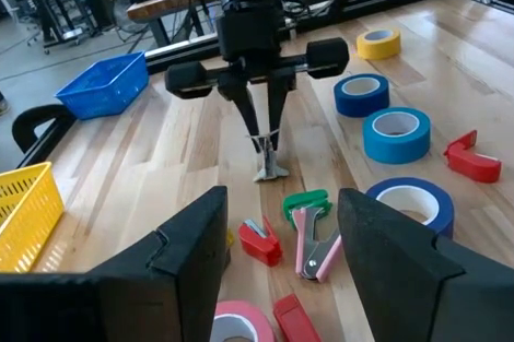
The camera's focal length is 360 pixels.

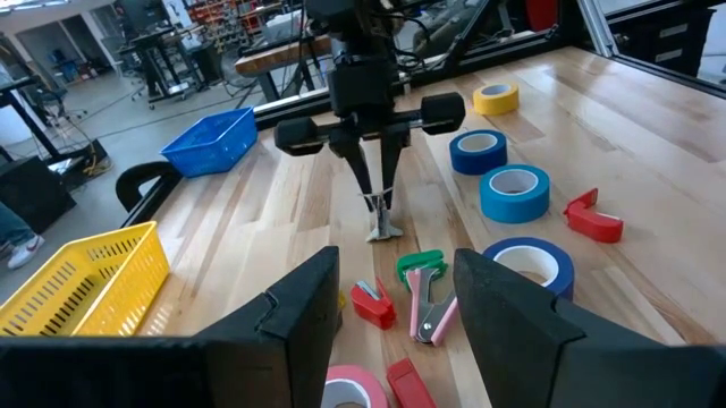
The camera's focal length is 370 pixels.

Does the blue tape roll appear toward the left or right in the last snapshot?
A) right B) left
A)
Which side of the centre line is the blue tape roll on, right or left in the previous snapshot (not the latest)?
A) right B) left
A)
